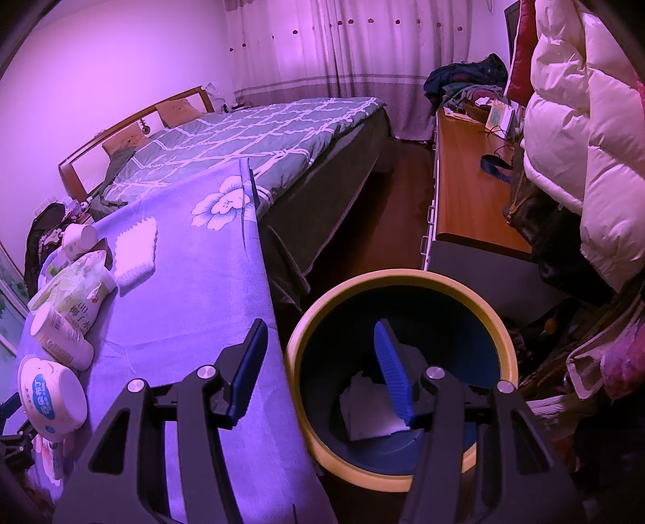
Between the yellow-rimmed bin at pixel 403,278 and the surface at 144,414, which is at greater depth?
the yellow-rimmed bin at pixel 403,278
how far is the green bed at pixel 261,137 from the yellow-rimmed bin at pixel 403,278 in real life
124 centimeters
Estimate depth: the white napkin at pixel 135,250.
29 centimeters
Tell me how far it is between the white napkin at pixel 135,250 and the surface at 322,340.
29 centimeters
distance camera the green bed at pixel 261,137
121 centimeters
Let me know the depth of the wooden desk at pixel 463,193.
61 centimeters
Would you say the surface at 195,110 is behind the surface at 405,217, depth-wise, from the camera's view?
yes
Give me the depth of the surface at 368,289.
28 centimeters
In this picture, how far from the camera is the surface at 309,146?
93 centimeters
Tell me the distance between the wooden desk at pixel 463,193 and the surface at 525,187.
21 centimeters
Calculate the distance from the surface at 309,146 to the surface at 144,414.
102 centimeters
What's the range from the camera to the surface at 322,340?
27 centimeters
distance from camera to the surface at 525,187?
41 centimeters
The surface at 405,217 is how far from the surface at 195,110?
243 centimeters
